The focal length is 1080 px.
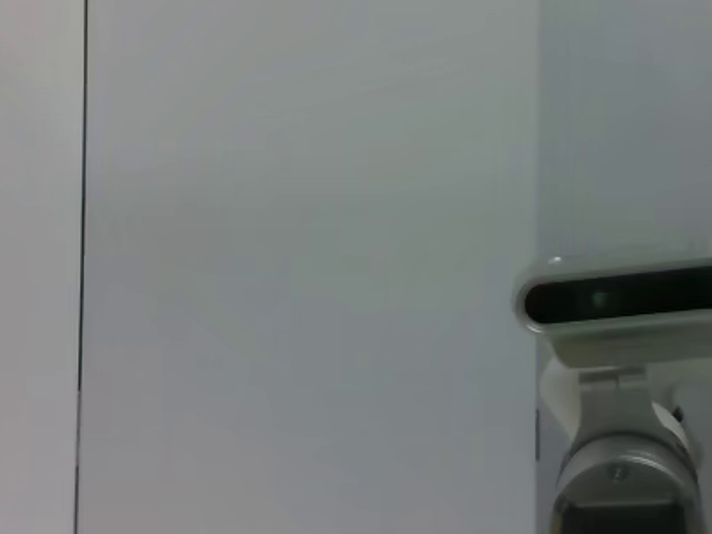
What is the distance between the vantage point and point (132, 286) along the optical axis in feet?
2.79

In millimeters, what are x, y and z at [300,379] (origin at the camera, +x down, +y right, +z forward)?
(86, -42, 830)

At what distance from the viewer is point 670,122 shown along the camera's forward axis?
1.09m

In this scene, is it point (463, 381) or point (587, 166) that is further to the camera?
point (587, 166)

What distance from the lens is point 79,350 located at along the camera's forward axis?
0.86 meters

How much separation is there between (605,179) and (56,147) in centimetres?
55.9

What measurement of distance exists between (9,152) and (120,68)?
125mm

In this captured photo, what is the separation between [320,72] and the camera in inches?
31.85

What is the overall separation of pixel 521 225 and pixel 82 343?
353 millimetres

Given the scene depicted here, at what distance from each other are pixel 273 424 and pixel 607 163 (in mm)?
471

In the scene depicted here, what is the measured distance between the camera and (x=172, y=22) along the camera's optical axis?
82.7 centimetres

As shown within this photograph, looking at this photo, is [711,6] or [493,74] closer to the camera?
[493,74]

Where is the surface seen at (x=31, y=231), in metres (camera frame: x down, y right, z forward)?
(-0.026, -0.234, 0.785)

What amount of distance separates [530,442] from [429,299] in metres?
0.13

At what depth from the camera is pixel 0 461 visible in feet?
2.54

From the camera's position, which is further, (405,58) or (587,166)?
(587,166)

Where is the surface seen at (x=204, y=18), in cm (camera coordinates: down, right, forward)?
(-18.9, -11.5, 82.2)

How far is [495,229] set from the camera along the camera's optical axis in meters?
0.79

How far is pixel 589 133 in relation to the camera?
3.613ft

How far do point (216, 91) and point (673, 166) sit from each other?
19.94 inches

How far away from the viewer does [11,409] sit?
0.78m
